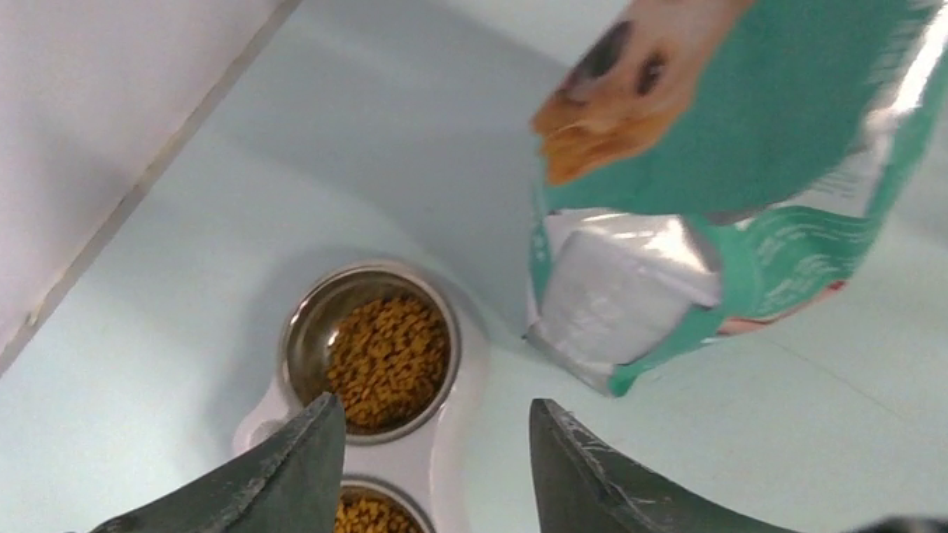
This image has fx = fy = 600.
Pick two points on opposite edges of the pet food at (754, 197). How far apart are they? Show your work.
Physical size ≈ 13.4 cm
Edges: (535, 197), (895, 197)
Apparent size = 895 - 535 = 360 px
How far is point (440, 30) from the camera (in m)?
0.547
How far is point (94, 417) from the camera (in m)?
0.505
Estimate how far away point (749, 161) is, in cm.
20.0
